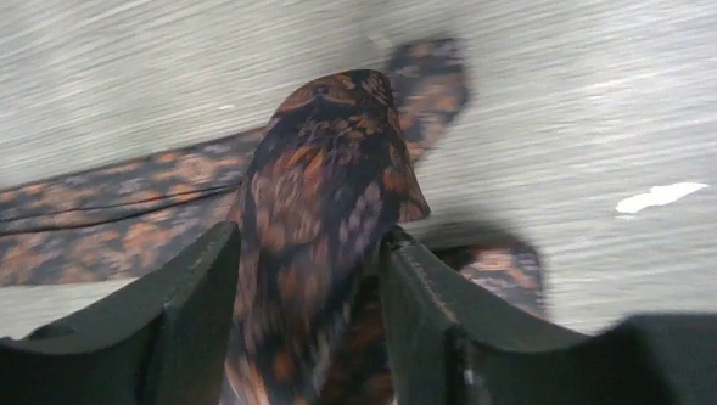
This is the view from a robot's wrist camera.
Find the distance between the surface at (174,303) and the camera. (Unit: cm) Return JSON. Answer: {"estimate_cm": 8.7}
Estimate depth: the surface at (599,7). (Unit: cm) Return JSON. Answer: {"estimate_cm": 19.6}
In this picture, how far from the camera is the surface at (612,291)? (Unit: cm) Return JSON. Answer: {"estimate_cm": 24.3}
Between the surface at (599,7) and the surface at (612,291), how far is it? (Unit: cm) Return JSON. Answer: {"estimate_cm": 12.2}
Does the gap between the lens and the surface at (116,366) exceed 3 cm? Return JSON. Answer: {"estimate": true}
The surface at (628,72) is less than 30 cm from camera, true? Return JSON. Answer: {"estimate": true}
